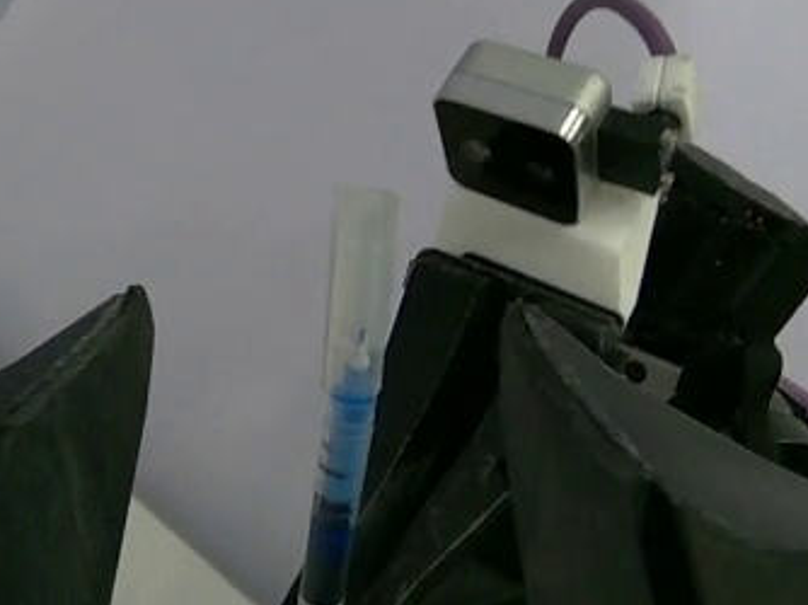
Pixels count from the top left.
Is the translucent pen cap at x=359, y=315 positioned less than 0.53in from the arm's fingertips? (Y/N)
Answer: N
